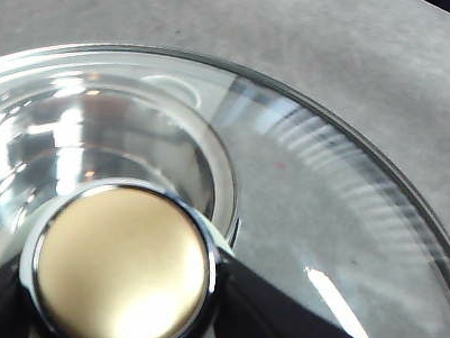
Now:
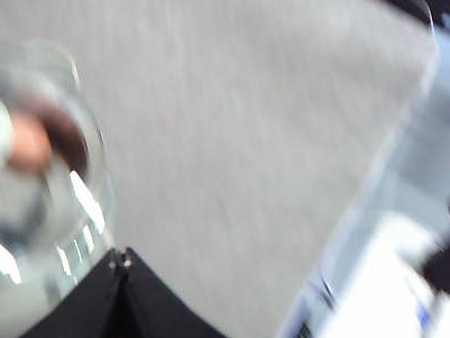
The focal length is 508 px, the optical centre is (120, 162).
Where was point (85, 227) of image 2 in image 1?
hidden
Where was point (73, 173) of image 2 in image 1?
hidden
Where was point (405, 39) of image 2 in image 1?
out of view
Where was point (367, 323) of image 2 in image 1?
out of view
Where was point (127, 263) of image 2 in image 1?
on the gripper
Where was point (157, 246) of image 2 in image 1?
hidden
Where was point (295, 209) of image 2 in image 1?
out of view
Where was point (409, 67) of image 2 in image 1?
out of view
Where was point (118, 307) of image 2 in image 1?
on the gripper
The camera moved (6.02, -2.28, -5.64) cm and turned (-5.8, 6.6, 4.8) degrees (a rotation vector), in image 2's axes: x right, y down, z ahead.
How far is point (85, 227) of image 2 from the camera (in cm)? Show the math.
Match in image 1: hidden, so can't triangulate
Depth ≈ 44.0 cm
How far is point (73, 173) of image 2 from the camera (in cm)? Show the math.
Match in image 1: hidden, so can't triangulate
Depth ≈ 52.2 cm
